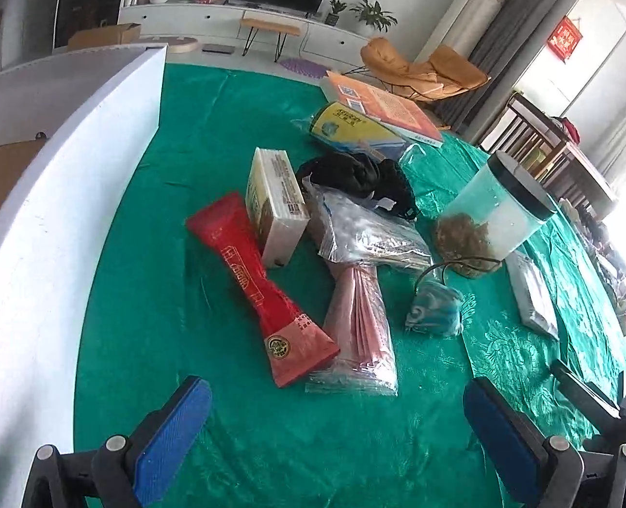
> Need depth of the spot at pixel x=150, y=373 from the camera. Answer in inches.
Looks like 6 inches.
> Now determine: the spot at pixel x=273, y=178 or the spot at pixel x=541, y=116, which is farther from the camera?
The spot at pixel x=541, y=116 is further.
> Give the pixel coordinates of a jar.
x=492, y=212
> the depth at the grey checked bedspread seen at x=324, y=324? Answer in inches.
I can't find the grey checked bedspread in this picture.
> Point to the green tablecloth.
x=283, y=469
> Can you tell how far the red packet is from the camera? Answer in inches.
Somewhere near 7 inches.
